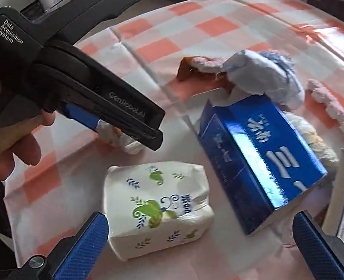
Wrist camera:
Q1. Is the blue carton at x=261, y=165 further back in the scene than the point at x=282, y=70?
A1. No.

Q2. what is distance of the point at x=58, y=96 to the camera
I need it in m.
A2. 0.115 metres.

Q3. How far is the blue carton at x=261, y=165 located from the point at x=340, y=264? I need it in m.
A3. 0.109 metres.

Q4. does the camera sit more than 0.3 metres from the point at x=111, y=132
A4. No.

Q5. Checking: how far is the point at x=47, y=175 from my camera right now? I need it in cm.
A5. 24.0 centimetres.

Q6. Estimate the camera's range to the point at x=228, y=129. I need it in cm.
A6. 18.5 centimetres.

